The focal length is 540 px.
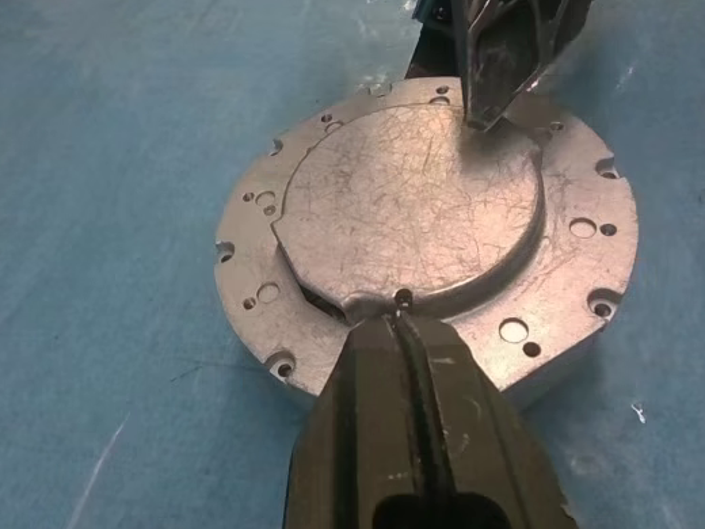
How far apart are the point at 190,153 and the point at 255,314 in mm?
115

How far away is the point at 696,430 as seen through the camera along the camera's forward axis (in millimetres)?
118

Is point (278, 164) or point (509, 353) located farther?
point (278, 164)

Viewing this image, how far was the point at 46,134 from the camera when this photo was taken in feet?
0.764

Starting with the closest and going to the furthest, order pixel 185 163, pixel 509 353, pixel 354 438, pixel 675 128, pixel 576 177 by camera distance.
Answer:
pixel 354 438
pixel 509 353
pixel 576 177
pixel 675 128
pixel 185 163

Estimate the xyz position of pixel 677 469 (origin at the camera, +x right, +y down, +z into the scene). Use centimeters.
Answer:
(6.9, 4.4, 11.4)

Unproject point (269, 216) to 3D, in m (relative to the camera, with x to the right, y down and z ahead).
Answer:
(-0.020, -0.012, 0.131)

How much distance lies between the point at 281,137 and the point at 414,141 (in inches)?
1.51

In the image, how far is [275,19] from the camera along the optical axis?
26.1 centimetres

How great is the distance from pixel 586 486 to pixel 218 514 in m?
0.083

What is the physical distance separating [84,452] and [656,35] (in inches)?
9.18

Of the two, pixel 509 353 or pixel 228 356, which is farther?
pixel 228 356

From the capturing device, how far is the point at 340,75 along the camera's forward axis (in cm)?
22.5

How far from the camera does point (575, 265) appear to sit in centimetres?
10.9

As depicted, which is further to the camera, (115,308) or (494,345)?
(115,308)

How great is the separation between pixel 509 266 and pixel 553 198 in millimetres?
22

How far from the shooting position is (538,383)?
0.106m

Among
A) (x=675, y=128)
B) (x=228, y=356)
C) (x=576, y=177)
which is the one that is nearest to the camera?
(x=576, y=177)

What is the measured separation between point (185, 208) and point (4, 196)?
8.4 cm

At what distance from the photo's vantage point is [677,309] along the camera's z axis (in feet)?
0.443

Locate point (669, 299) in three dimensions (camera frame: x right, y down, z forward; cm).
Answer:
(8.0, 0.9, 13.7)

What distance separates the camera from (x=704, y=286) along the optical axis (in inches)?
5.42

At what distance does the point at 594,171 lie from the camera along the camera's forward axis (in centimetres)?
12.1
